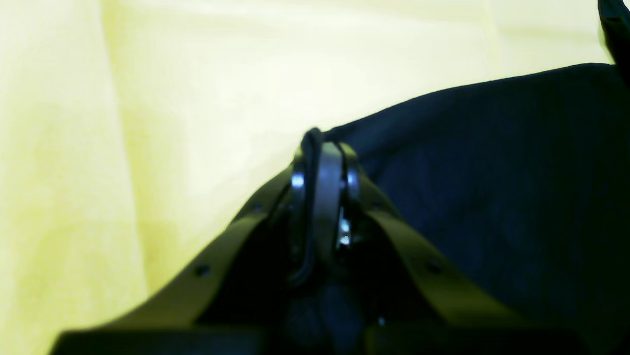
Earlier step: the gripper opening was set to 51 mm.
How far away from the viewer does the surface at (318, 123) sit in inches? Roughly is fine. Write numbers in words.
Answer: Five inches
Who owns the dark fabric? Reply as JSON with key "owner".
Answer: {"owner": "can't tell from the photo"}
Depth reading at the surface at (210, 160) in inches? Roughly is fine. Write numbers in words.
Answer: Five inches
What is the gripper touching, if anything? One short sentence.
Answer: The gripper appears to be touching the dark cloth.
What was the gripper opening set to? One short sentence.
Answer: The gripper opening was set to 51 mm.
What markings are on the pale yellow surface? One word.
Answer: Streaks
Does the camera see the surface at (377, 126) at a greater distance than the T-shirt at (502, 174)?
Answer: No
